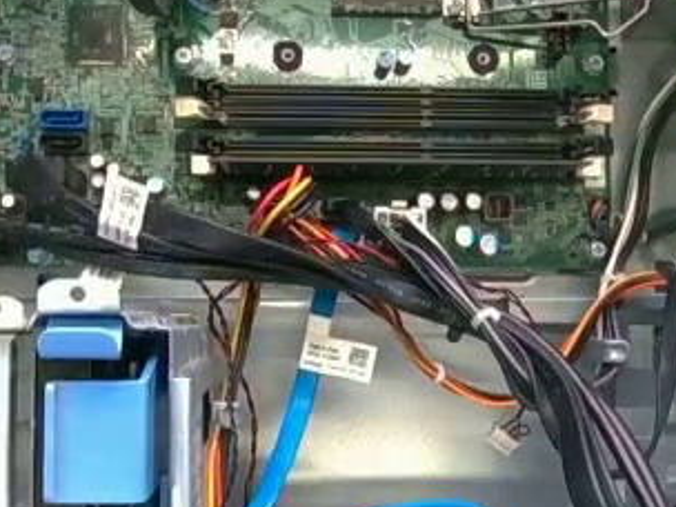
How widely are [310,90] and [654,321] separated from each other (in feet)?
0.481

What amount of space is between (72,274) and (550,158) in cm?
18.2

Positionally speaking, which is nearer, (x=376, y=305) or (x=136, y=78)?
(x=376, y=305)

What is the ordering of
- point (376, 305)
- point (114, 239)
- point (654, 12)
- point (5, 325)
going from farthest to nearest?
point (654, 12) → point (376, 305) → point (114, 239) → point (5, 325)

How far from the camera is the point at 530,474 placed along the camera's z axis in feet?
1.134

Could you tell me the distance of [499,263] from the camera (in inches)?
13.20

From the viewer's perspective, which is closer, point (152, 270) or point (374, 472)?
point (152, 270)

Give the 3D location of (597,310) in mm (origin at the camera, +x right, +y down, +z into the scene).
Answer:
(92, 20, 313)

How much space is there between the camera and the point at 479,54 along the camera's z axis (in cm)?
33.9

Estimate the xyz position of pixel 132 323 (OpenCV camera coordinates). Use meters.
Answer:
(-0.044, 0.015, 0.191)

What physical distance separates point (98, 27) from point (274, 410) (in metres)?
0.158

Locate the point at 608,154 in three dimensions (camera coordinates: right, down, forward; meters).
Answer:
(0.098, -0.036, 0.321)

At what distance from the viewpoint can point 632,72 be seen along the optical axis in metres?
0.351

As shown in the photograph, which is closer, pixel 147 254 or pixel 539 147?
pixel 147 254

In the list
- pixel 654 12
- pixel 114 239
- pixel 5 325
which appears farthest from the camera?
pixel 654 12

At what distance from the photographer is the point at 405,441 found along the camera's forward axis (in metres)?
0.344

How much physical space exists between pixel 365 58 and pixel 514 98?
58mm

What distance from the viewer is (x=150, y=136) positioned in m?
0.331

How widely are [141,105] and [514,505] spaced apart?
8.32 inches

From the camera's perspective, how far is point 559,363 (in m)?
0.267

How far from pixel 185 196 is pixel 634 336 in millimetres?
170

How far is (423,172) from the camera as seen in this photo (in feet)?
1.055

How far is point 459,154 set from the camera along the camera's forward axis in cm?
32.6
